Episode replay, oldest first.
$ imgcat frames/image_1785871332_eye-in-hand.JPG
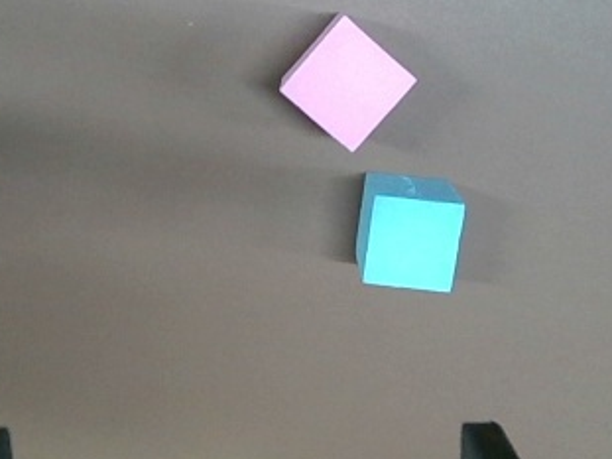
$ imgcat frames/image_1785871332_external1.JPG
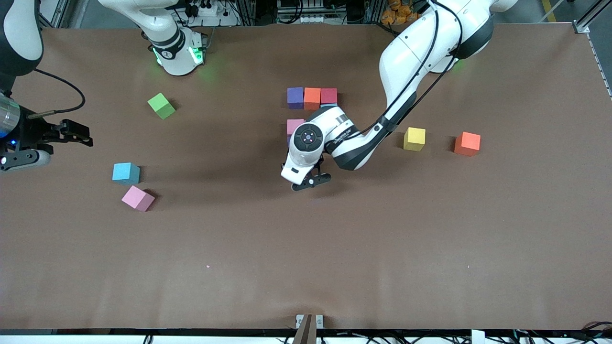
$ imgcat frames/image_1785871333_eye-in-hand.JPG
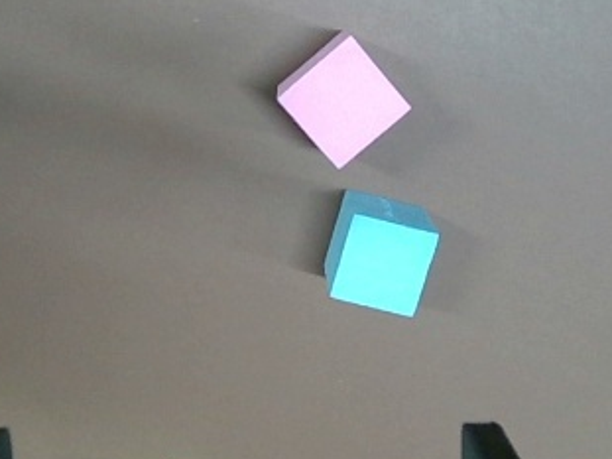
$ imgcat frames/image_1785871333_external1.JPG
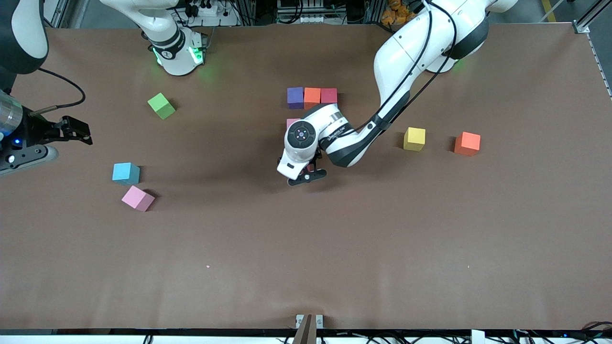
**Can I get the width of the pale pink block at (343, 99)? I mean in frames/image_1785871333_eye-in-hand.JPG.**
Around 6.0 cm across.

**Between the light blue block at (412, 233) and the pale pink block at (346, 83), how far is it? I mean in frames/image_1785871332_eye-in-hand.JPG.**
roughly 10.6 cm

